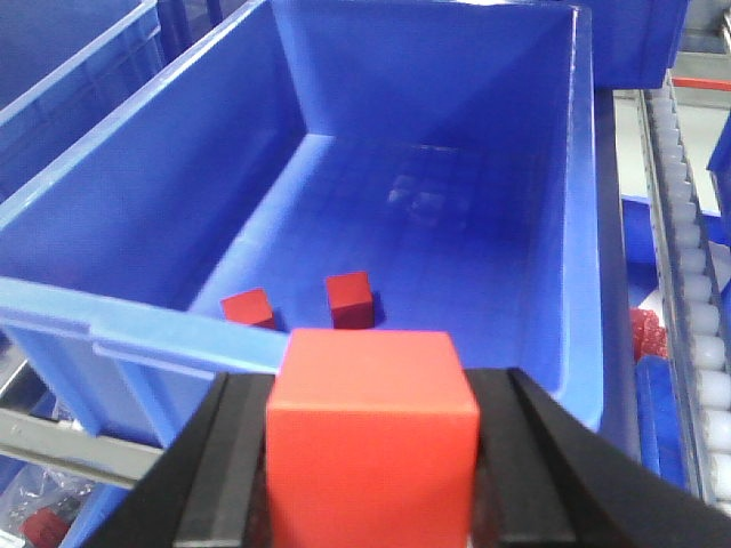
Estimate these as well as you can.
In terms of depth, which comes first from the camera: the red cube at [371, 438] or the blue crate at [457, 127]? The red cube
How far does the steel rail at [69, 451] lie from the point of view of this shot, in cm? Around 41.8 centimetres
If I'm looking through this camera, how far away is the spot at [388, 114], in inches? Around 27.0 inches
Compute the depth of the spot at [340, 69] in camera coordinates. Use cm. Around 66.8 centimetres
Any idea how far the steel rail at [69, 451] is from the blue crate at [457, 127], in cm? Around 50.8 centimetres
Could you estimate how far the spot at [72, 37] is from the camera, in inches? Around 27.0 inches
